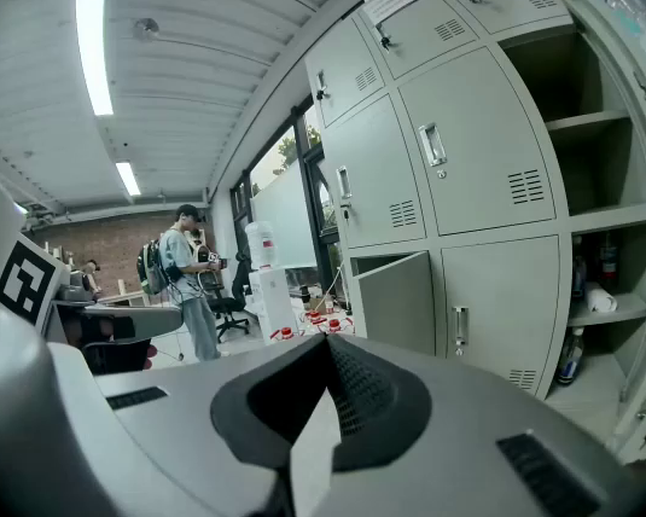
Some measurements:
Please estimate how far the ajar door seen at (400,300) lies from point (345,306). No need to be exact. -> Roughly 5 feet.
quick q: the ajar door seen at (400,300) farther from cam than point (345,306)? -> No.
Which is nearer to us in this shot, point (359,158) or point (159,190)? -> Point (359,158).
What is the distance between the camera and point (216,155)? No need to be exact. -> Roughly 9 feet.
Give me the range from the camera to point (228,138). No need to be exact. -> Roughly 8 feet.
